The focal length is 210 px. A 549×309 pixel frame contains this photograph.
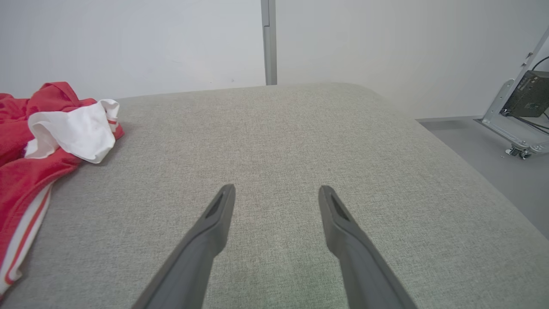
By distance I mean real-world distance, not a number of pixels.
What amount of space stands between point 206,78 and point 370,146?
537 millimetres

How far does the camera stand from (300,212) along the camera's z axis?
0.637ft

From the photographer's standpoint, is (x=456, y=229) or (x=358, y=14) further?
(x=358, y=14)

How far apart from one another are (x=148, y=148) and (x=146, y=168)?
0.04 m

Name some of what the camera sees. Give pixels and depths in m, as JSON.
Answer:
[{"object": "pale wall", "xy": [171, 43], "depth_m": 0.564}]

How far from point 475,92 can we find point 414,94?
0.958ft

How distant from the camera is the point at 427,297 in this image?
0.14 meters

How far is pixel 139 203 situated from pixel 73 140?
0.11 meters

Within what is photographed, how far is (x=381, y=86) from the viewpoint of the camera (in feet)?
2.47

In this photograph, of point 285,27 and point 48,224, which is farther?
point 285,27

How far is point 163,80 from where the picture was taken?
618 millimetres

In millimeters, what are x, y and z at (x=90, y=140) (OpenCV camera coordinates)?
(-201, -15, 228)

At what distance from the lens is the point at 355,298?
0.215 feet

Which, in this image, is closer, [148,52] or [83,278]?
[83,278]

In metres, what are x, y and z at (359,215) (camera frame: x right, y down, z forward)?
(0.079, 0.056, 0.192)

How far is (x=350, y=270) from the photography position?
0.07 m

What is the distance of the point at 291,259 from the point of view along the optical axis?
0.17 m

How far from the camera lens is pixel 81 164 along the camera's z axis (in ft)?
0.77
